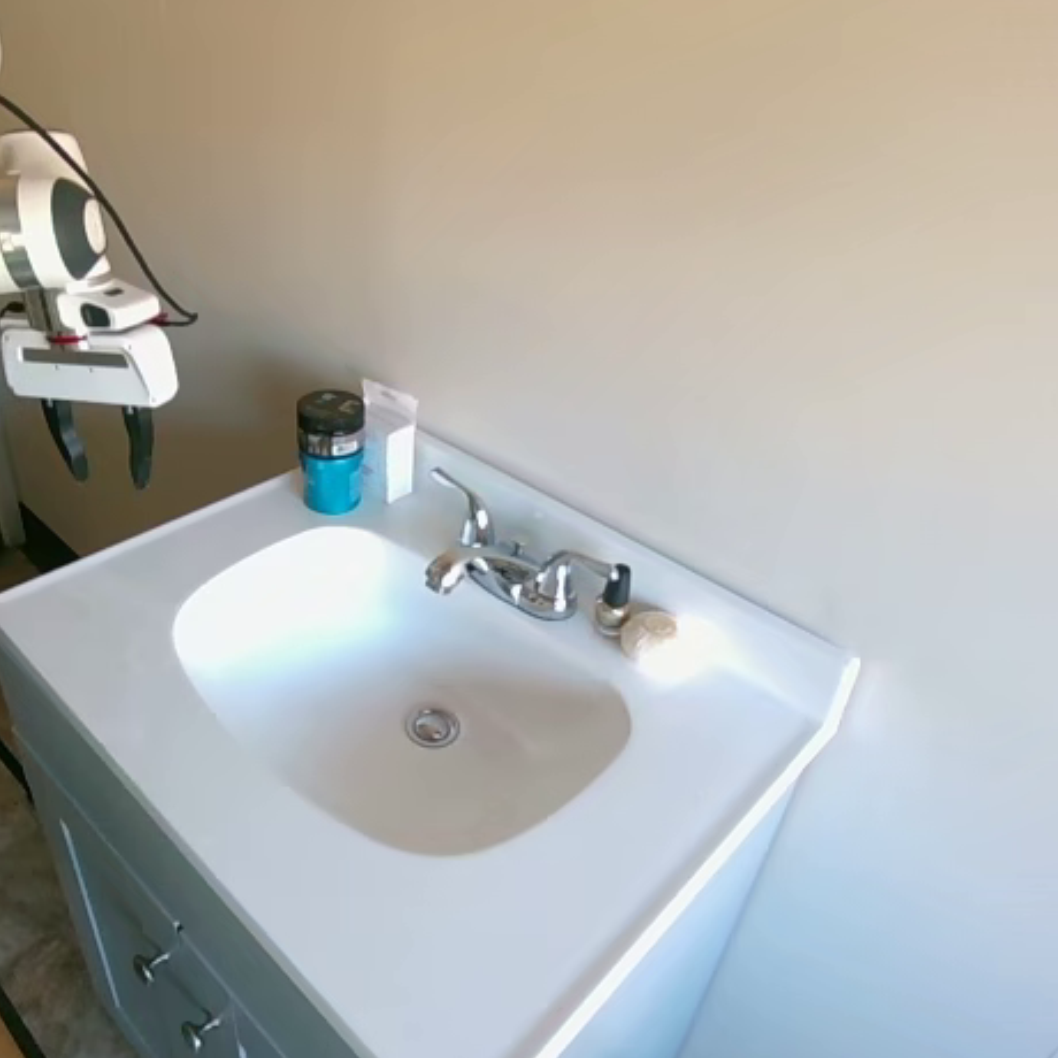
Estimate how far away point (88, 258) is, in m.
0.789
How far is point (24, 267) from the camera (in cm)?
76.6
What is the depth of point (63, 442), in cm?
98.2
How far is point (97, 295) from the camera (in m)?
0.872
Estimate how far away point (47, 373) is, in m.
0.937
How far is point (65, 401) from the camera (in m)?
0.966
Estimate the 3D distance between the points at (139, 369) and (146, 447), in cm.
10.6
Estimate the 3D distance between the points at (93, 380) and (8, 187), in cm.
20.9
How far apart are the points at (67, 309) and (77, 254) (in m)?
0.099
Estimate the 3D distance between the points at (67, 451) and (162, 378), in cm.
16.8
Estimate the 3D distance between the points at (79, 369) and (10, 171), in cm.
20.1
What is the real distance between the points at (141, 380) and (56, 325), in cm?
9.5
